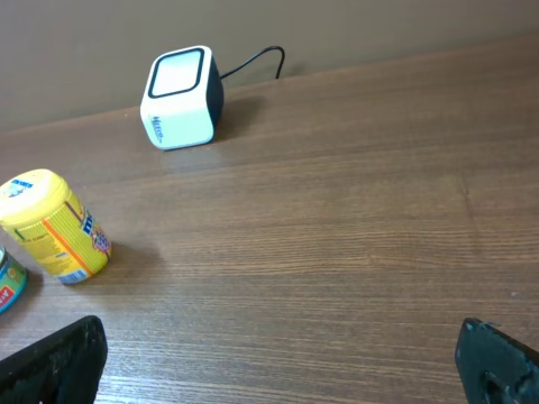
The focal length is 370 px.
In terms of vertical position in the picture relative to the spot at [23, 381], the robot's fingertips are further up.
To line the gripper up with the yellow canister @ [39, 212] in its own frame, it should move 18 centimeters to the left and 5 centimeters down.
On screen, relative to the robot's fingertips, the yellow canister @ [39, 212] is higher.
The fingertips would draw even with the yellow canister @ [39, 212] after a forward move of 17 centimeters.
